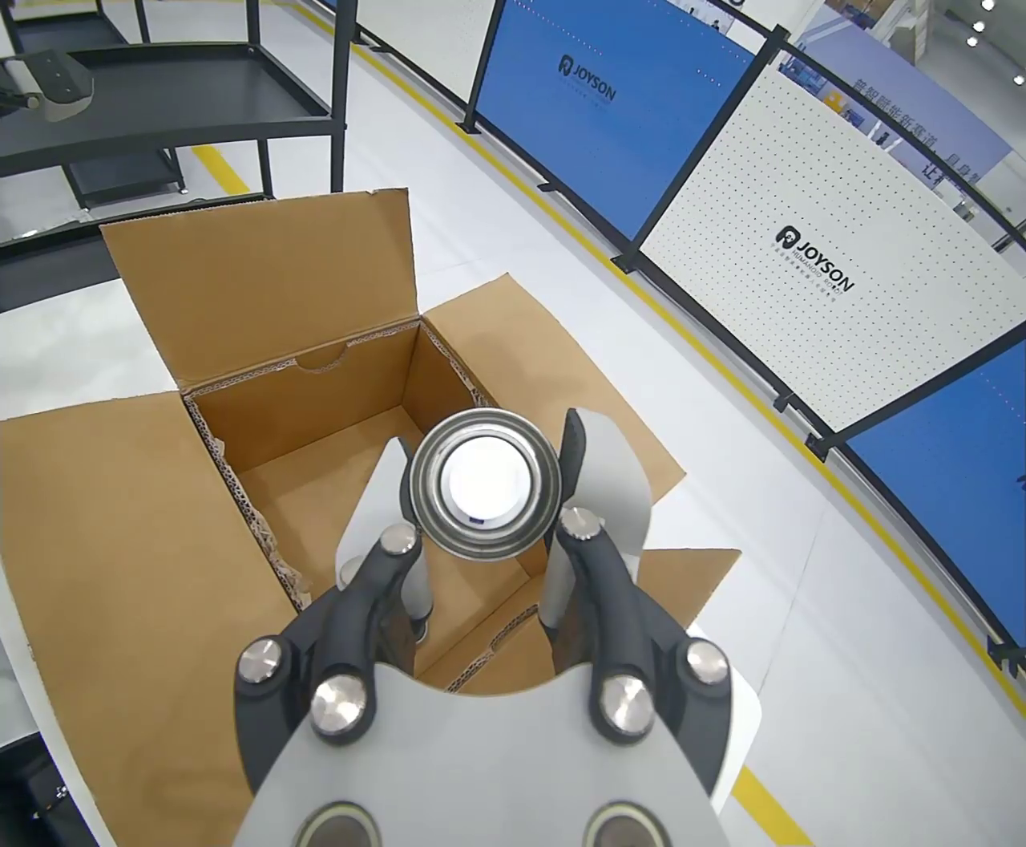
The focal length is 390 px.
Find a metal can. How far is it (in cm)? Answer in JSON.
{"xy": [486, 486], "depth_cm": 10.5}
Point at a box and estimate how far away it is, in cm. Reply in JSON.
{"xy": [165, 530], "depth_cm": 23.5}
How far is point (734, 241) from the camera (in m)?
1.905
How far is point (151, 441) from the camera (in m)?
0.260
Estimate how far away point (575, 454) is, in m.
0.106
